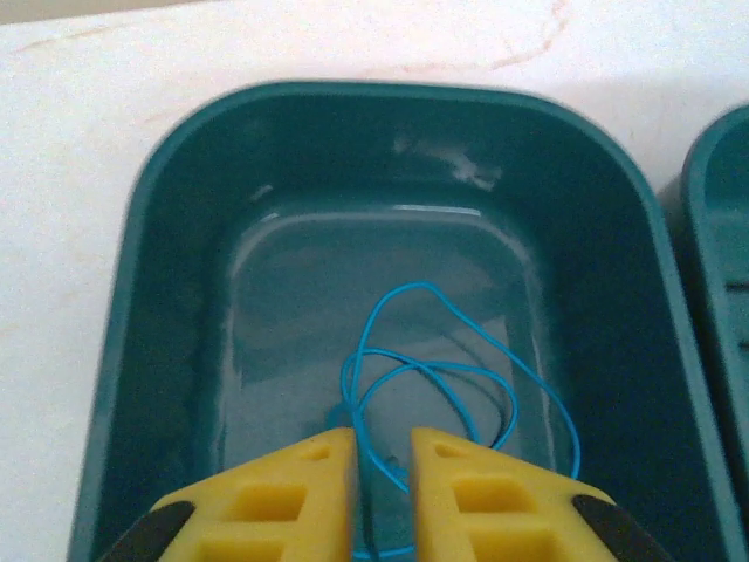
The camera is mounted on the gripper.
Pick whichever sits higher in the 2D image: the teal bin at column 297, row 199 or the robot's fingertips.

The teal bin at column 297, row 199.

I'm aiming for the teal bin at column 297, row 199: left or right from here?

Left.

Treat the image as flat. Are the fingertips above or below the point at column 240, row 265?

Below.

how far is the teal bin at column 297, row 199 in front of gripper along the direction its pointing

0.120 m.

